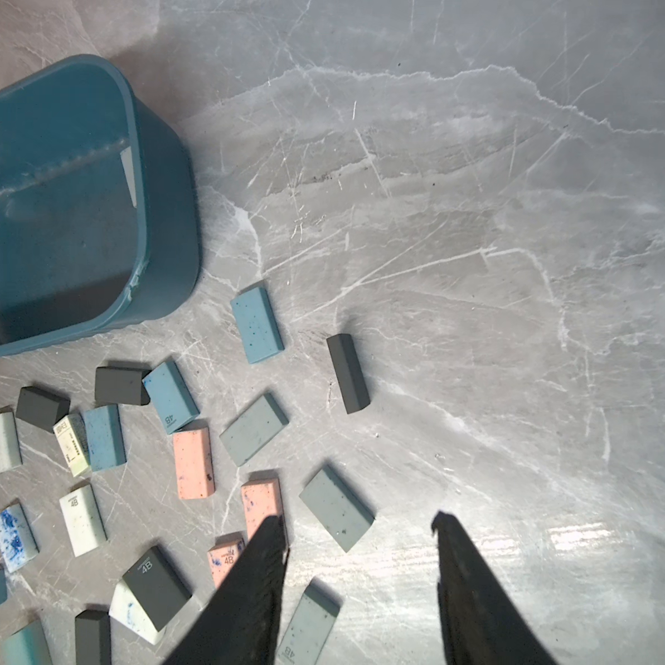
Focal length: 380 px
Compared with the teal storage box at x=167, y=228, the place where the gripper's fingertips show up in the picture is lower.
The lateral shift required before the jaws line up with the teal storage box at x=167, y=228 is 12.4 centimetres left.
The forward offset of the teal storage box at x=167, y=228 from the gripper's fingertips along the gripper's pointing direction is 17.4 centimetres.
